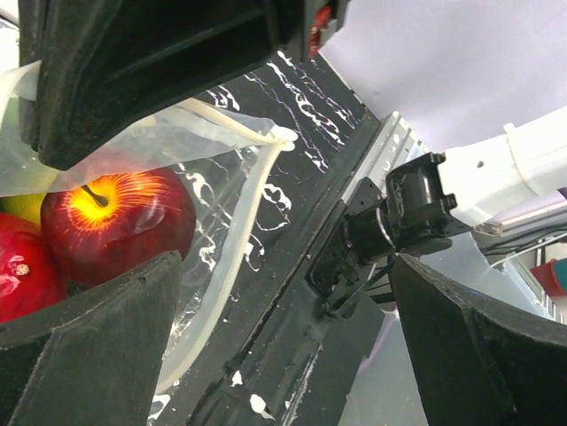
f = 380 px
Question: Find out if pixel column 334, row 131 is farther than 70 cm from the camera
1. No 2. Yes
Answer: 1.

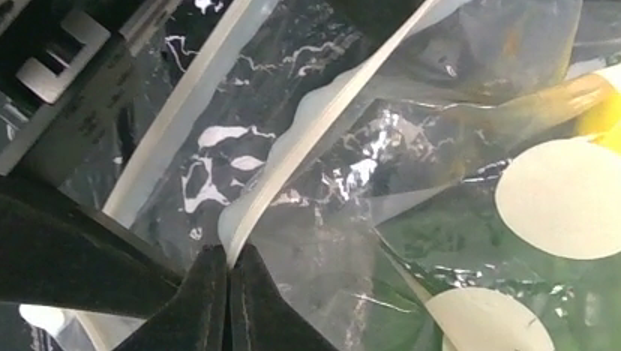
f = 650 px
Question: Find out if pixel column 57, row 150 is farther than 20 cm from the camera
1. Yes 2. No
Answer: 2.

